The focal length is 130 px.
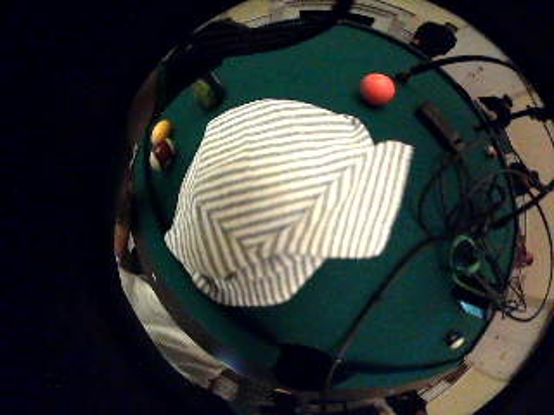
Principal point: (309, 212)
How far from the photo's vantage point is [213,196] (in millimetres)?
129

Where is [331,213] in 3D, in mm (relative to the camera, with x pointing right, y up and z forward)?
(23, -2, 140)

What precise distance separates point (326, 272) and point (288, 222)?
0.079 m

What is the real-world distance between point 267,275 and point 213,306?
0.090m

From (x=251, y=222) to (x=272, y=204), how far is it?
0.029m

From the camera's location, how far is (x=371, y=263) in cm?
15.5

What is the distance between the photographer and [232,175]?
134 millimetres

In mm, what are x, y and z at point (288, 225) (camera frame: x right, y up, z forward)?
(-22, -14, 135)

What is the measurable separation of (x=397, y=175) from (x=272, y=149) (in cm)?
15.8

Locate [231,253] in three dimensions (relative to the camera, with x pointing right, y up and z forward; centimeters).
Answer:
(-8.3, -4.4, 12.1)

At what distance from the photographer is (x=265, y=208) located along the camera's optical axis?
135mm

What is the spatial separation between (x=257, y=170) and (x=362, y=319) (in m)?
0.248

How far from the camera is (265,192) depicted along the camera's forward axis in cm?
13.7

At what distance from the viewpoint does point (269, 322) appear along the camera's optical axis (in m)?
0.141

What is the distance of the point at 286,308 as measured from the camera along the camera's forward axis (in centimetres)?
14.5

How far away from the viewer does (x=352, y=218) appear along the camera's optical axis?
141 mm

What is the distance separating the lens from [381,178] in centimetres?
14.5

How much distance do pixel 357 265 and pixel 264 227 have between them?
122 mm
